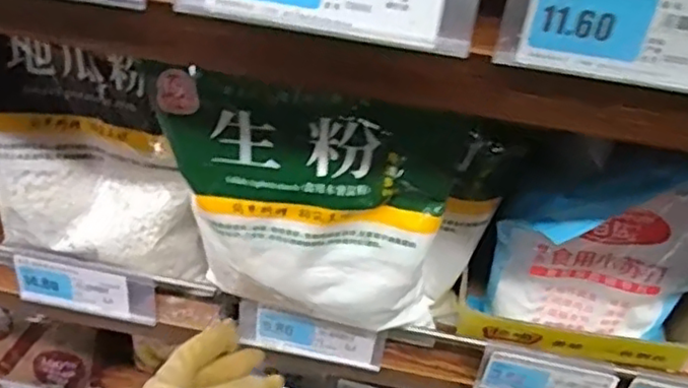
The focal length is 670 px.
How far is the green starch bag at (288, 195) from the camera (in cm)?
37.0
